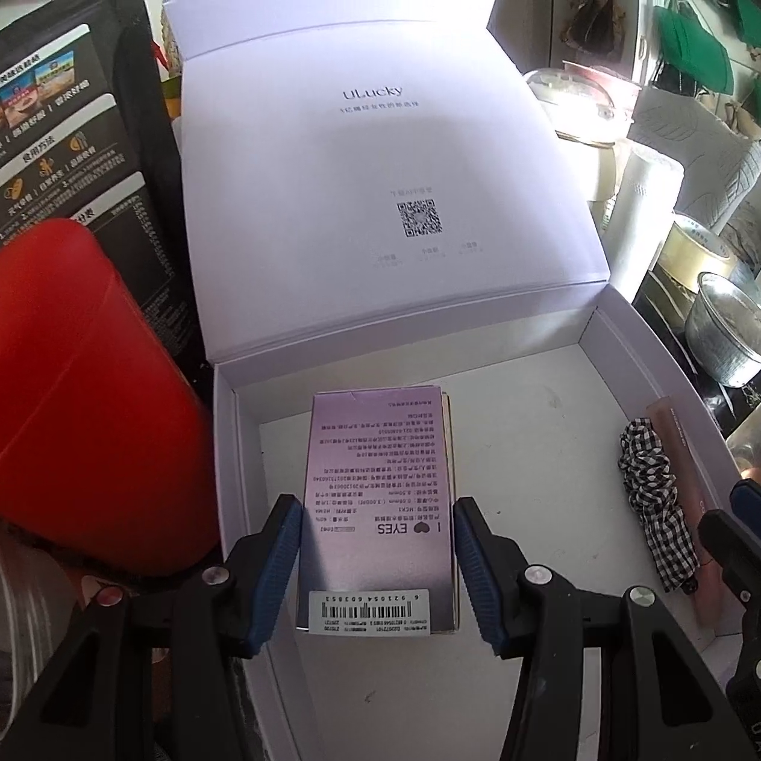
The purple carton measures 4.7 cm across.
